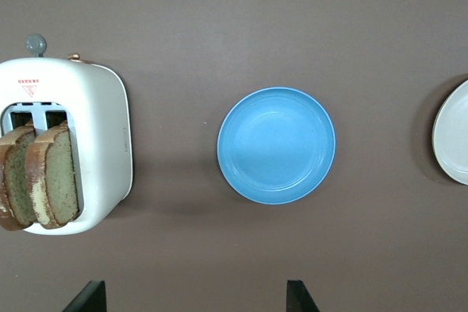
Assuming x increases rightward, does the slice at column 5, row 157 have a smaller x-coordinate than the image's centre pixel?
yes

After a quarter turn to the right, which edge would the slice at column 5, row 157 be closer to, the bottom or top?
top

